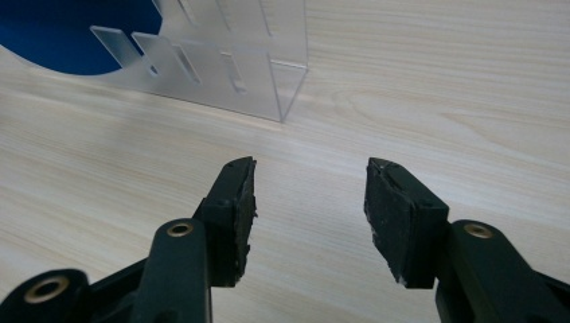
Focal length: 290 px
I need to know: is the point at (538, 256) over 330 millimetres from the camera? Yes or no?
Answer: No
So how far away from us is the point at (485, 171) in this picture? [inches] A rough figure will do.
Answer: Depth: 7 inches.
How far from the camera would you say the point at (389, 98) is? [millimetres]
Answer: Roughly 229 millimetres.
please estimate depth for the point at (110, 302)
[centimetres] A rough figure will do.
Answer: 6 centimetres or so.
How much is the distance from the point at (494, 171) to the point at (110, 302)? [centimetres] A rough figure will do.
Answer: Looks like 22 centimetres.
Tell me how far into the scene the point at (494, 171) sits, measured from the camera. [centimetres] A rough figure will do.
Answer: Roughly 19 centimetres.
